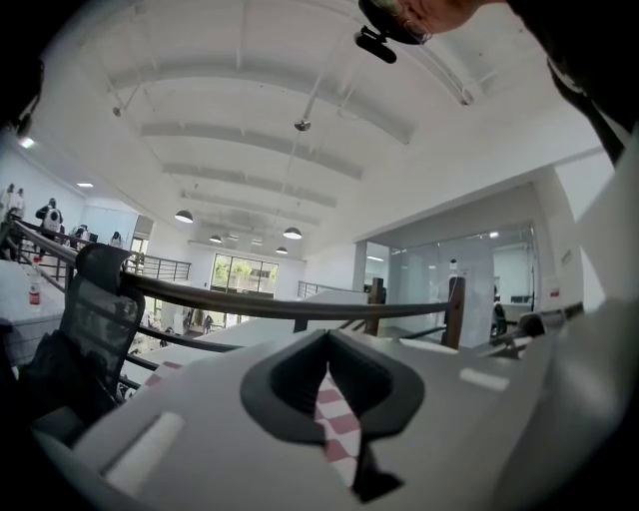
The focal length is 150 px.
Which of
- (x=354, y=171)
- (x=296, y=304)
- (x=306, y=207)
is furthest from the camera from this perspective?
(x=306, y=207)

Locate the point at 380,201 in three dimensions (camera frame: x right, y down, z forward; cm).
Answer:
(109.3, -101.9, 261.4)

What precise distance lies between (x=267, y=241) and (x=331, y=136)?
14.192 ft

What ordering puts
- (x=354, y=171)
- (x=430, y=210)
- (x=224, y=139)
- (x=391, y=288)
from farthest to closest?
(x=391, y=288)
(x=354, y=171)
(x=224, y=139)
(x=430, y=210)

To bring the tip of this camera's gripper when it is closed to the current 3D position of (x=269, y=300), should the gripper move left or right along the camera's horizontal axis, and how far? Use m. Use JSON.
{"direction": "left", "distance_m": 0.227}

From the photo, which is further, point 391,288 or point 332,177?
point 391,288

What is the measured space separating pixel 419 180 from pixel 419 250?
8.470 feet

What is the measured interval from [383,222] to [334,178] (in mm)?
1842

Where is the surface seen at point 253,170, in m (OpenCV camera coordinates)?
(-1.783, -2.219, 3.399)

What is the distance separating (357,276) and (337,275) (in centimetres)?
71.5

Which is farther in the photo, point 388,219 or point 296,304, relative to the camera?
point 388,219

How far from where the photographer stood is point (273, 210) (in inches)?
193.33

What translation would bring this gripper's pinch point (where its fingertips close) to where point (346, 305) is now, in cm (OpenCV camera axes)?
(11.6, 19.7, 61.5)

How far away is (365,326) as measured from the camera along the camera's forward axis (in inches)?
98.56

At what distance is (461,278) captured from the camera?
1257 millimetres

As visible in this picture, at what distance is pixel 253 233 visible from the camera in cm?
553.9

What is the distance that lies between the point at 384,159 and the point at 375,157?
0.23 meters

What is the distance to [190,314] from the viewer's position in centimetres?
438.5

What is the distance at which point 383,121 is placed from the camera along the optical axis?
5.899 ft

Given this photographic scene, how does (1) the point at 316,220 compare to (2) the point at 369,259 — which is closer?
(2) the point at 369,259

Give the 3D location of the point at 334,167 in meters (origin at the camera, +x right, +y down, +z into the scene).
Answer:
(0.282, -1.949, 3.028)

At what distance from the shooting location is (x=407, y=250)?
166.28 inches

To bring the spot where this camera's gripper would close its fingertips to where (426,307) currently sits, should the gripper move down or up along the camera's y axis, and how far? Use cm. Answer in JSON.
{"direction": "down", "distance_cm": 34.0}

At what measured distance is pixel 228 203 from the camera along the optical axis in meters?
4.42

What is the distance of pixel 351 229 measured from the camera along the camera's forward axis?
352.5 cm

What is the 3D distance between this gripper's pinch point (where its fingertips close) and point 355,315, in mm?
688

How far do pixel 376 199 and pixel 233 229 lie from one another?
17.382ft
